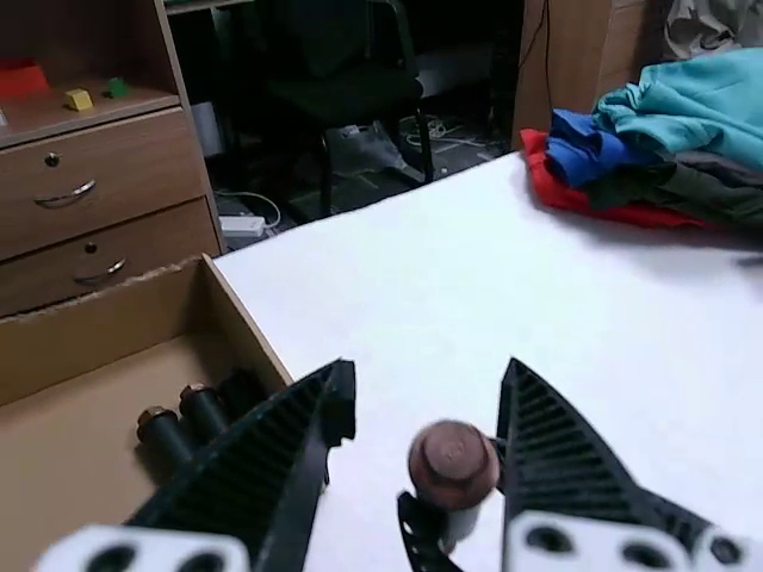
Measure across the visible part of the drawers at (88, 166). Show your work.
Actual span ≈ 19.2 cm
Opposite edges: (78, 131), (106, 226)
Span in pixels = √((106 − 78)² + (226 − 131)²) = 99 px
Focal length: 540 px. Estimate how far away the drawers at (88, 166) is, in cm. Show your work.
Distance = focal length × actual span ÷ span in pixels = 540 × 19.2 ÷ 99 = 104.7 cm
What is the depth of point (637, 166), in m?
0.412
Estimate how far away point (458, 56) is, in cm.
246.4
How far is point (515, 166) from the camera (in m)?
0.536
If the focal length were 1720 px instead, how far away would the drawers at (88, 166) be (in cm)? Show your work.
Distance = focal length × actual span ÷ span in pixels = 1720 × 19.2 ÷ 99 = 333.6 cm
